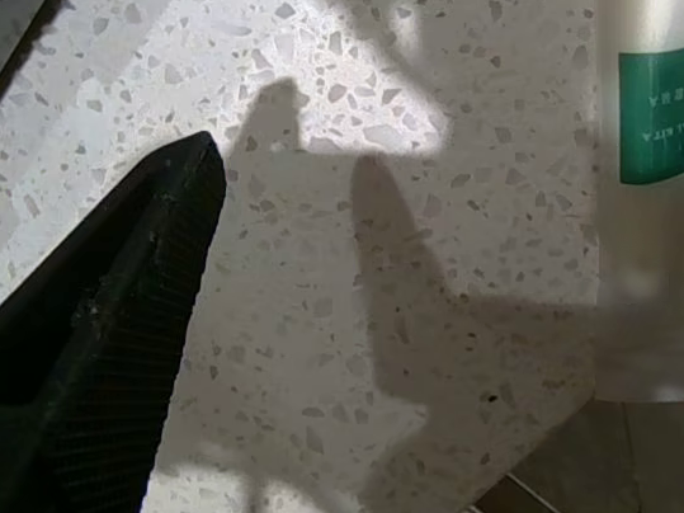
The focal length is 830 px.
The spot at pixel 538,245 lies at roughly 7.5 inches from the camera.
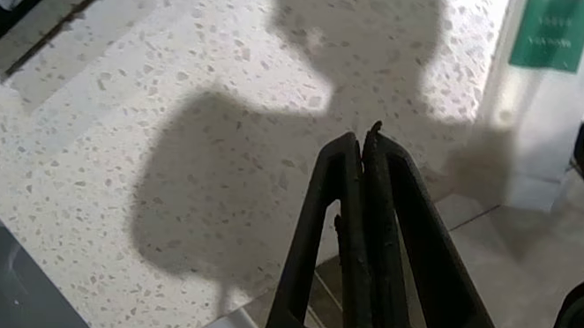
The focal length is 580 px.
The green square label at 550,30 lies at roughly 8.3 inches from the camera.
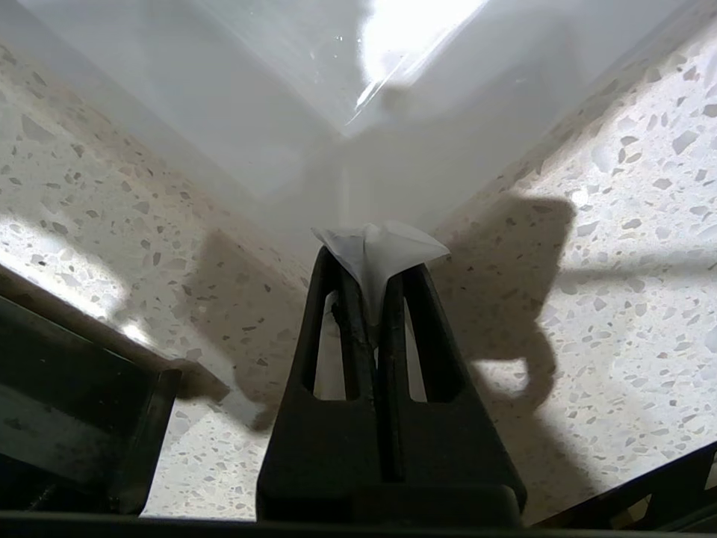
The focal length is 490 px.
The speckled counter at 655,223 lies at roughly 5.0 inches from the camera.
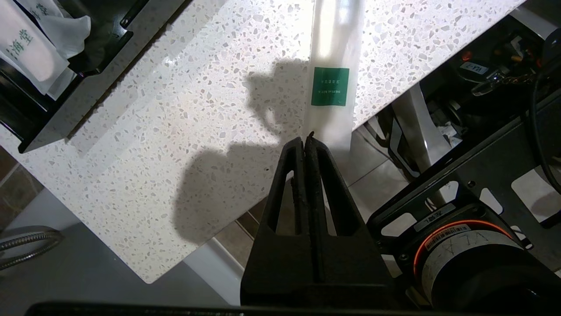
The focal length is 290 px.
The packet at 331,66 lies at roughly 8.1 inches from the camera.
